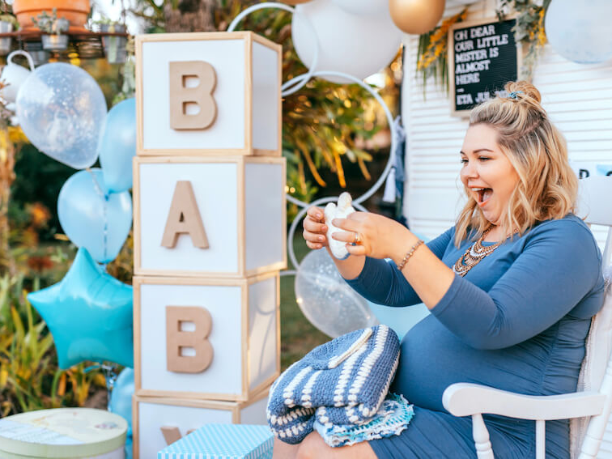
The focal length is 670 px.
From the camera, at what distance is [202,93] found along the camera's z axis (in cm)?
249

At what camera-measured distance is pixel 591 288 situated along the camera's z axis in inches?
57.0

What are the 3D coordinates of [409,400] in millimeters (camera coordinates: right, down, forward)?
(247, 409, 1602)

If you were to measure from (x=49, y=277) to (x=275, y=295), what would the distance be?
4.38 metres

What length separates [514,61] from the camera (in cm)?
292

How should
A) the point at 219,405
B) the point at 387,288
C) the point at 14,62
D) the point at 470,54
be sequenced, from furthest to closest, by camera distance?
the point at 14,62 → the point at 470,54 → the point at 219,405 → the point at 387,288

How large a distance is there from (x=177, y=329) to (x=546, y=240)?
1.55m

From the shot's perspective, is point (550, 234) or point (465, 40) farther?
point (465, 40)

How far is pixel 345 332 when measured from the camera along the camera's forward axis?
295cm

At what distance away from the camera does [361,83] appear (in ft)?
10.3

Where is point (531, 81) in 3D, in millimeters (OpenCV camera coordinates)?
(956, -628, 2841)

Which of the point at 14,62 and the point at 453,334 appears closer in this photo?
the point at 453,334

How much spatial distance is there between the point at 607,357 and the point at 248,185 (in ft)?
4.71

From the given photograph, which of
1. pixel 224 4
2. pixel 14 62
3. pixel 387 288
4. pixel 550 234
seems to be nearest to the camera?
pixel 550 234

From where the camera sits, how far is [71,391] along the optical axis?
3847 millimetres

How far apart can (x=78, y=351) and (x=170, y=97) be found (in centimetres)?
112

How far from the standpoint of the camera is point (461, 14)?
10.2 feet

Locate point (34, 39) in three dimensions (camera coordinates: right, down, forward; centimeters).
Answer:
(-129, -91, 319)

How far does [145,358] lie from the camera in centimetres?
263

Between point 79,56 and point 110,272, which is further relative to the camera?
point 110,272

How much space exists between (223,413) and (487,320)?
1462 mm

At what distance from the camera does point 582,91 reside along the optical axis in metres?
2.66

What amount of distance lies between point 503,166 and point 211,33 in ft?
4.50
